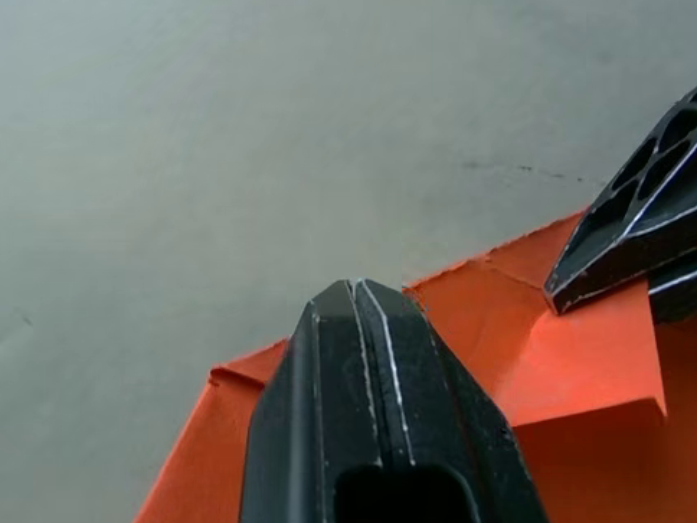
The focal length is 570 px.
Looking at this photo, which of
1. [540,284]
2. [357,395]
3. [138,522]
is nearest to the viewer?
[357,395]

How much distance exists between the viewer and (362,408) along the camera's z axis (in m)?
0.062

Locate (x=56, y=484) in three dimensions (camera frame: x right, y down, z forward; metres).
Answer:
(-0.047, 0.036, 0.088)

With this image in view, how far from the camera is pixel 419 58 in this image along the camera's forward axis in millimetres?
143

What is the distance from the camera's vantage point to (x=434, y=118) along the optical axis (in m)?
0.135

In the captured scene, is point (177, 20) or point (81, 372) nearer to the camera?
point (81, 372)

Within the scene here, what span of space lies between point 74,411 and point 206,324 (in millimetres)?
27

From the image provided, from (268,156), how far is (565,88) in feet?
0.247

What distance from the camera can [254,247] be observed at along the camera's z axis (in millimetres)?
114

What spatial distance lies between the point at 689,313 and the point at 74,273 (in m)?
0.112

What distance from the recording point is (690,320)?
11.0 centimetres

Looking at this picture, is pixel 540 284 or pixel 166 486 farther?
pixel 540 284

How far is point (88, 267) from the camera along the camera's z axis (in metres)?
0.107

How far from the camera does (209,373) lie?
99 millimetres

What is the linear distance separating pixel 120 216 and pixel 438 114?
7.6cm

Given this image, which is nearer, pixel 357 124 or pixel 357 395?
pixel 357 395

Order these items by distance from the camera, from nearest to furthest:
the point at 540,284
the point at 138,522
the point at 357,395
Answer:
the point at 357,395, the point at 138,522, the point at 540,284

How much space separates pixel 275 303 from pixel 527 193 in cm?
6.1

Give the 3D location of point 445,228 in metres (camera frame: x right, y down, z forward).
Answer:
(0.020, -0.007, 0.121)

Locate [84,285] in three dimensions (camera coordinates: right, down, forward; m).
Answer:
(-0.050, 0.005, 0.105)

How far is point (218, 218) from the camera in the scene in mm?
116

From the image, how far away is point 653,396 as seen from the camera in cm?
8.8
